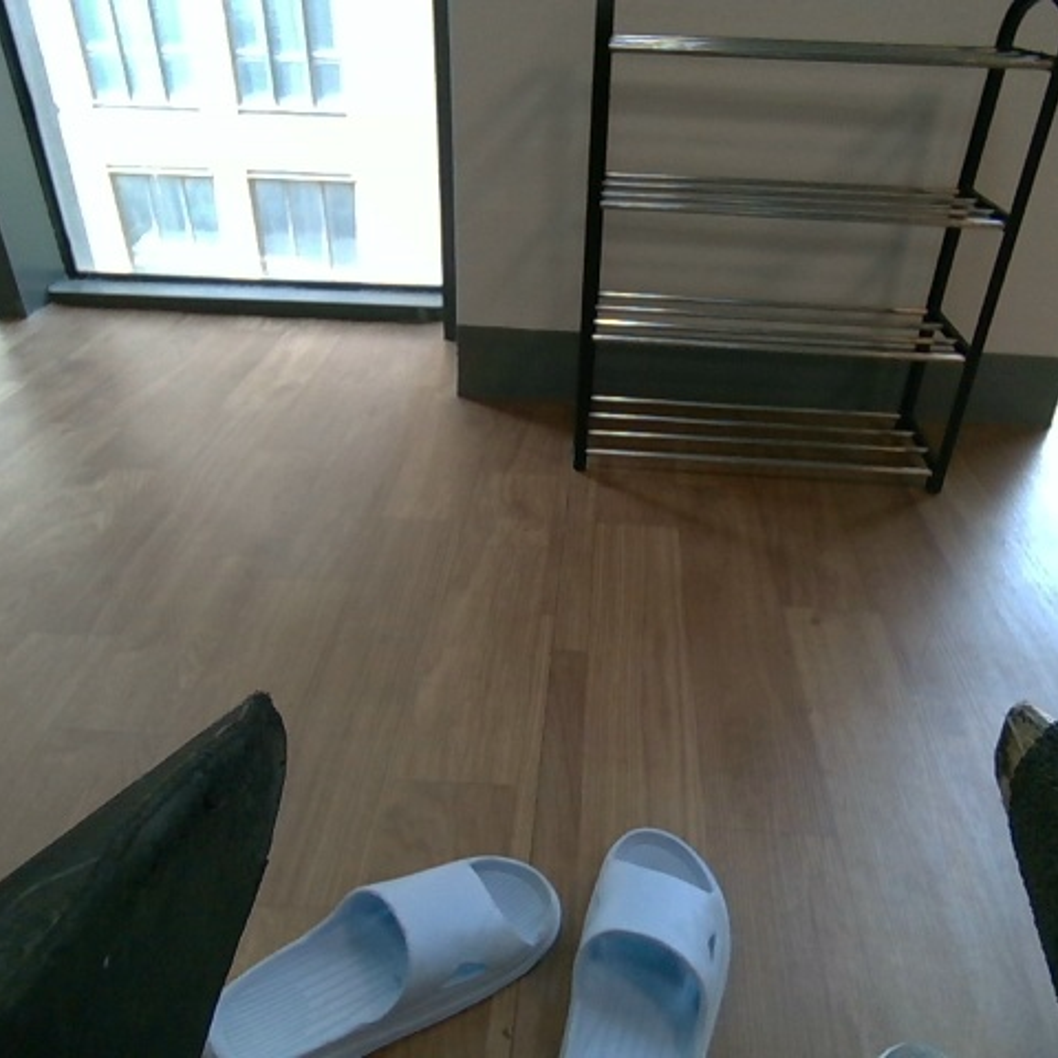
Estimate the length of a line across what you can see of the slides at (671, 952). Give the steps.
Physical size ≈ 10.2 cm
Opposite edges: (581, 939), (727, 960)
Size in pixels = sqrt((727 - 581)^2 + (960 - 939)^2) = 148 px
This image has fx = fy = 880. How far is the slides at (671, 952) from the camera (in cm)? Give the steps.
Distance = focal length * physical size / size in pixels = 880 * 10.2 / 148 = 60.6 cm
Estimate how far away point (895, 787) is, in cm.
75.0
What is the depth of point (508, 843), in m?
0.700
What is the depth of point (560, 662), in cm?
88.3
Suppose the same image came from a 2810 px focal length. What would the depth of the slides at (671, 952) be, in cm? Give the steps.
Distance = focal length * physical size / size in pixels = 2810 * 10.2 / 148 = 193.7 cm
